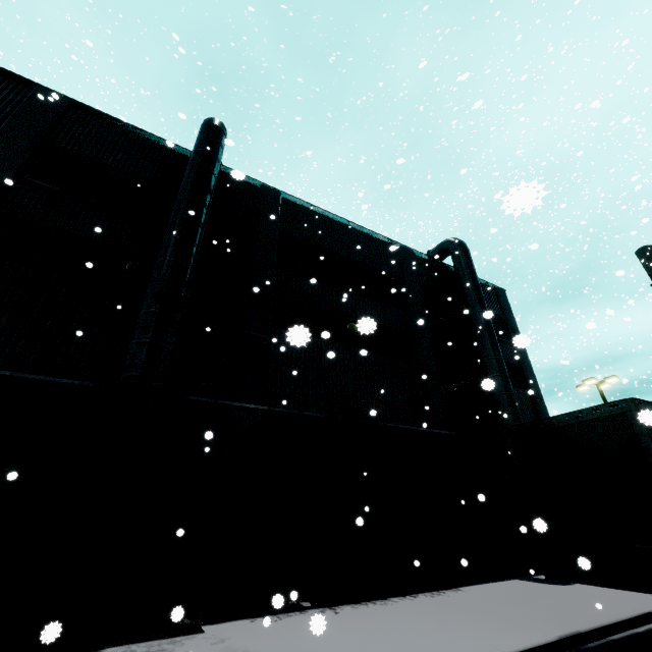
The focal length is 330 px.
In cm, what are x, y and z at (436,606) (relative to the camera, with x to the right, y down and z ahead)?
(281, 713, 828)

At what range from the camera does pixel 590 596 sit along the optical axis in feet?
29.8

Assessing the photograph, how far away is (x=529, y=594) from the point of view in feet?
30.9

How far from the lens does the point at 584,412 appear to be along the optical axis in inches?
252

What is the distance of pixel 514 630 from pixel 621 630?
2.55 metres

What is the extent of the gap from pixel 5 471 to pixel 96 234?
6678mm

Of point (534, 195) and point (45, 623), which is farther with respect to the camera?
point (45, 623)

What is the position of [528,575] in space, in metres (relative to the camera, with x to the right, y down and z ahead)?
(7.62, 9.38, 12.28)

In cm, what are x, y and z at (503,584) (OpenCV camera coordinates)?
(590, 857, 1081)

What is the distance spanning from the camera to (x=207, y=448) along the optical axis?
7.19 metres

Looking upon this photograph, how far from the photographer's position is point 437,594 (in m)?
9.54

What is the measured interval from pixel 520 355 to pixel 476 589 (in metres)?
12.7

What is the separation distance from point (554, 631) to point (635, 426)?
4317 mm

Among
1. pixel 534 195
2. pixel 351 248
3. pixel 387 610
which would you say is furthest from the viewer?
pixel 351 248

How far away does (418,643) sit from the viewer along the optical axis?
591cm

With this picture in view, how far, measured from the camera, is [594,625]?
21.8ft

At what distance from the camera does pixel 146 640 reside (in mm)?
6262

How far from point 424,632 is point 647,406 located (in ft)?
19.8

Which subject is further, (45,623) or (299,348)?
(299,348)

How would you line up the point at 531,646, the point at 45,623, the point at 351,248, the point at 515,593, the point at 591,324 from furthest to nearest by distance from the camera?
the point at 351,248
the point at 515,593
the point at 45,623
the point at 531,646
the point at 591,324

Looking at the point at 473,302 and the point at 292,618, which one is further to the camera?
the point at 473,302

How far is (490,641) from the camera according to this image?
19.6 ft

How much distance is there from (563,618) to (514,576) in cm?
578
